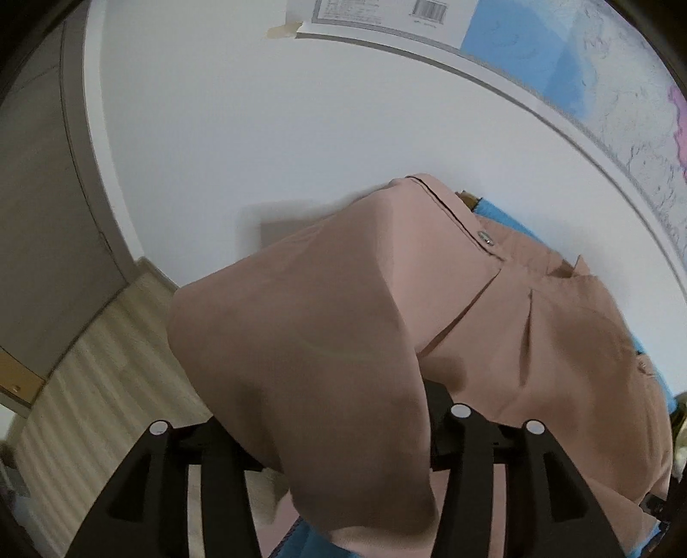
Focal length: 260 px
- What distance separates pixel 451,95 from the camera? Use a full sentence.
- The distance between the lens and pixel 451,95 is 15.5cm.
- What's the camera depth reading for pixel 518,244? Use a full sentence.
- In camera coordinates, pixel 518,244 has a depth of 19.1cm.
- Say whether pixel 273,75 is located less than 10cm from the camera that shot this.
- no
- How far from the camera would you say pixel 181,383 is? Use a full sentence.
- Along the camera's viewing axis, pixel 181,383 is 72.7cm out.
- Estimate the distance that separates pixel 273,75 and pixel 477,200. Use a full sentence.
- A straight line from pixel 273,75 to pixel 477,200 would be 24.0cm long.
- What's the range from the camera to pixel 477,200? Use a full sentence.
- The photo places pixel 477,200 at a depth of 20.2cm.
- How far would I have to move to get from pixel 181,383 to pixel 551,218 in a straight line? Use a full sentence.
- The distance from pixel 181,383 to pixel 551,218 is 98.8cm.
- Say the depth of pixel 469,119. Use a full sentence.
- Relative to the camera, pixel 469,119 sits at a depth of 16.1cm.
